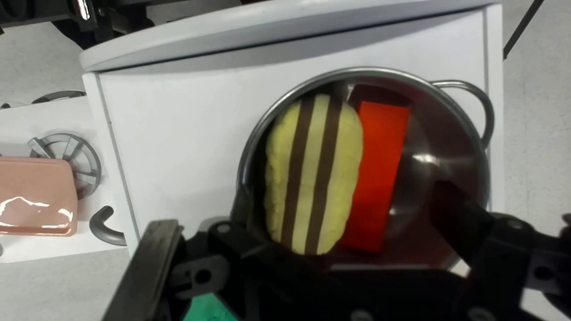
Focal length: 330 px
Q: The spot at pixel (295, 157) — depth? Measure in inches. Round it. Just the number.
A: 7
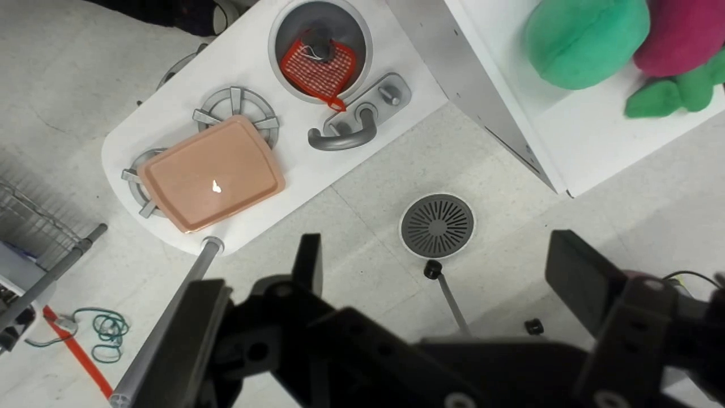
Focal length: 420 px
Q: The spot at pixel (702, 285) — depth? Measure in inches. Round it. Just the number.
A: 56
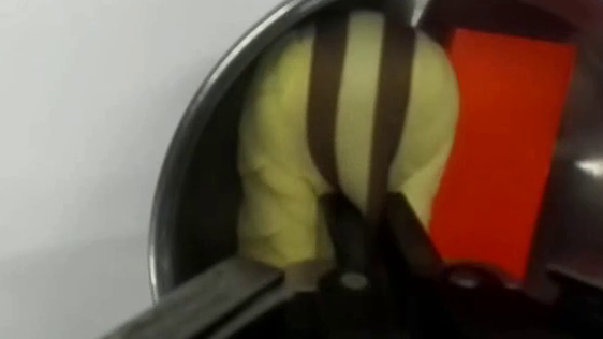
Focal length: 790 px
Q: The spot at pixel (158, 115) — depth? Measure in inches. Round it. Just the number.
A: 9
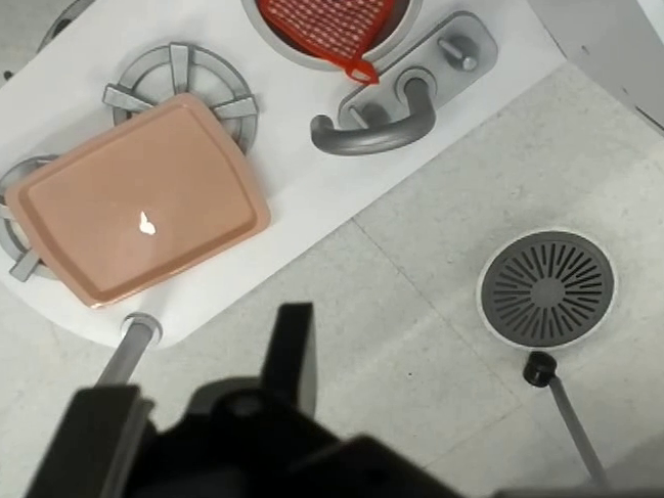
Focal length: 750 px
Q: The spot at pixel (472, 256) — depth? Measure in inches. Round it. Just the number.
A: 49
